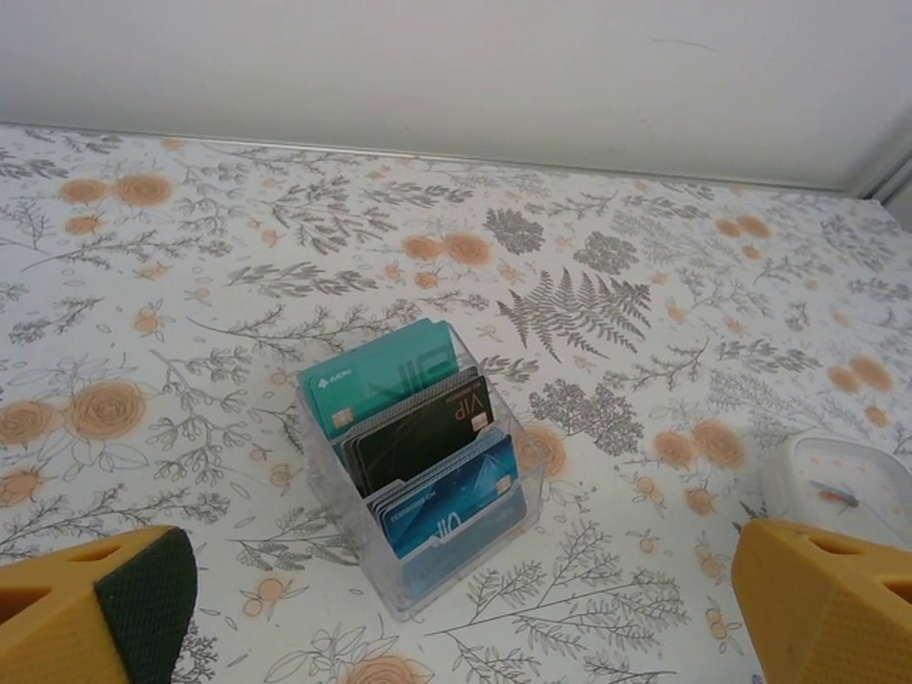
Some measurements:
A stop to keep the credit card at (352,385) from being shoved away by the gripper should go on which side of the credit card at (352,385), left or right, in the camera's view?
Answer: left
Suppose a grasp at the current spot misses the credit card at (352,385). Seen from the camera, which side of the empty grasp is the credit card at (352,385) on, right or left?
Answer: left
If this photo were cut into a left photo and a right photo, which one, left or right, would the flowered cloth at (666,328) mostly be missing from?
Answer: left
